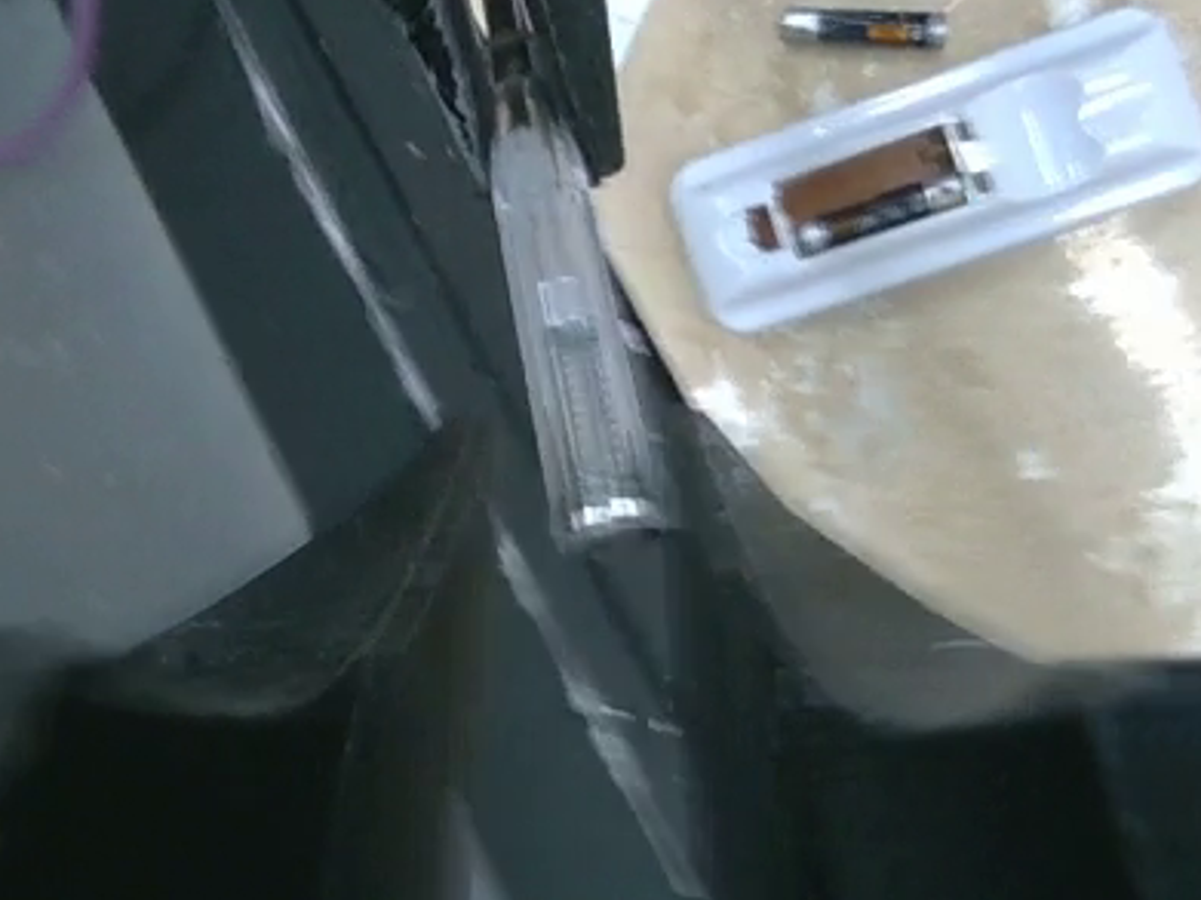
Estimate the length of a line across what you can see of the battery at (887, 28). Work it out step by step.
Physical size ≈ 4.4 cm
Opposite edges: (778, 25), (947, 30)
Size in the image = sqrt((947 - 778)^2 + (30 - 25)^2) = 169 px
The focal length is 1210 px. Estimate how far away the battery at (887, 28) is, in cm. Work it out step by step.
Depth = focal length * physical size / size in the image = 1210 * 4.4 / 169 = 31.5 cm
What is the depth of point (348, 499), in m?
0.348
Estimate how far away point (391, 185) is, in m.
0.351
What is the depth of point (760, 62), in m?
0.334
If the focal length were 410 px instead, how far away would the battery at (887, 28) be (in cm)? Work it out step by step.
Depth = focal length * physical size / size in the image = 410 * 4.4 / 169 = 10.7 cm
